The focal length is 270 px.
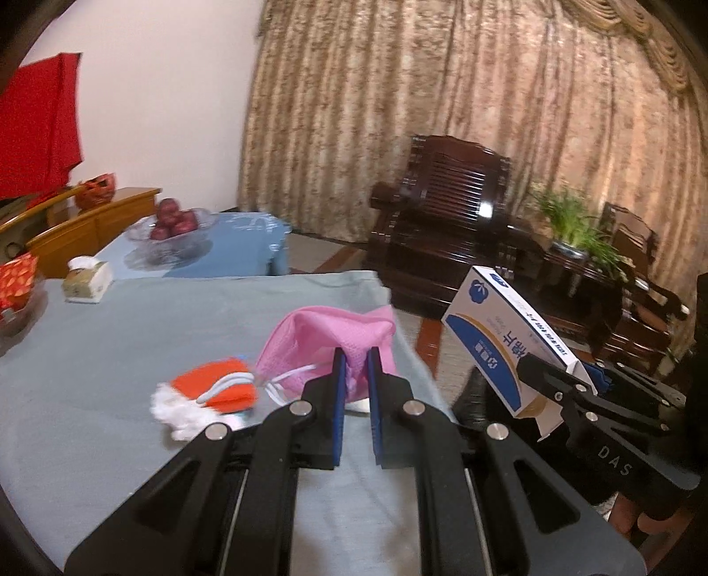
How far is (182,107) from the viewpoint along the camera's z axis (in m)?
1.319

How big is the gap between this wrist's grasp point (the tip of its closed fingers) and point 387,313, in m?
0.031

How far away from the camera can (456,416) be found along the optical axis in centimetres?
30.2

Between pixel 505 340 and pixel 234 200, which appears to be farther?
pixel 234 200

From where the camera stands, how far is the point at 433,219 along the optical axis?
173.9 cm

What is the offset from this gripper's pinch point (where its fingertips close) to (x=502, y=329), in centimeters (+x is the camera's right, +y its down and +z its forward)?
(9.7, -0.9, 3.1)

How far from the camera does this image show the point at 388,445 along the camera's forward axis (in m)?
0.065

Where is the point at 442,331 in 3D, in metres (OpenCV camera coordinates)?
(0.439, 0.206, 1.333)

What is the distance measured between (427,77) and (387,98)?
363 millimetres

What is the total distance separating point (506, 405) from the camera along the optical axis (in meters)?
0.153

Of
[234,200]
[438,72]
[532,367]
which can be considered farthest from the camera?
[234,200]

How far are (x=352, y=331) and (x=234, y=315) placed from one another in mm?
369

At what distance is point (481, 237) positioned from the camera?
1656 millimetres

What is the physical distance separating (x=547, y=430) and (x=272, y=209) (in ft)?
8.318

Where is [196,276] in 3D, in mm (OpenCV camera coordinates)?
(-360, -33, 538)

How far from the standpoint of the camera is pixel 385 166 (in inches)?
76.95

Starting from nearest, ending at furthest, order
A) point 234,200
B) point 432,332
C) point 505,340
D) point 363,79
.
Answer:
1. point 505,340
2. point 432,332
3. point 363,79
4. point 234,200

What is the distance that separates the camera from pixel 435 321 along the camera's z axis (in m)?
1.404

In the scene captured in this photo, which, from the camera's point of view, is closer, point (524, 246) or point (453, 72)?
point (524, 246)

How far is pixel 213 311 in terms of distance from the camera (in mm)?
425

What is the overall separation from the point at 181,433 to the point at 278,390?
0.134m

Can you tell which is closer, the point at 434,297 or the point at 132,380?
the point at 132,380

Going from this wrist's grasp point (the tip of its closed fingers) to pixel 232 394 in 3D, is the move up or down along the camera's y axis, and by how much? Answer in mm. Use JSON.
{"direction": "down", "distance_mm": 72}

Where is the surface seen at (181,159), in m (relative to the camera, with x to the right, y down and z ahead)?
(-1.293, -0.971, 1.533)

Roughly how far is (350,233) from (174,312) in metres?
1.975

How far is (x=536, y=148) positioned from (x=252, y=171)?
7.922 feet

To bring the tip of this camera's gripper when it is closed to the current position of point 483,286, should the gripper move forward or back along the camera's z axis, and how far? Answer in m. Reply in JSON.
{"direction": "forward", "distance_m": 0.046}
